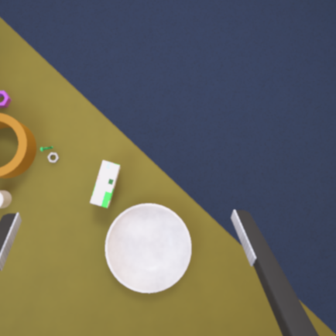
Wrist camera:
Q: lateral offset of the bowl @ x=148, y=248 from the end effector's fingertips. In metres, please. 0.03 m to the right.
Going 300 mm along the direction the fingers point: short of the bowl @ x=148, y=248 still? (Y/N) N.
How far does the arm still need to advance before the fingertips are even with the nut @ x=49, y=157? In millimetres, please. 281 mm.
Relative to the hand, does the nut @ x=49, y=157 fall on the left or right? Left.
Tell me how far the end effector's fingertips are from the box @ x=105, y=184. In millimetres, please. 275 mm.
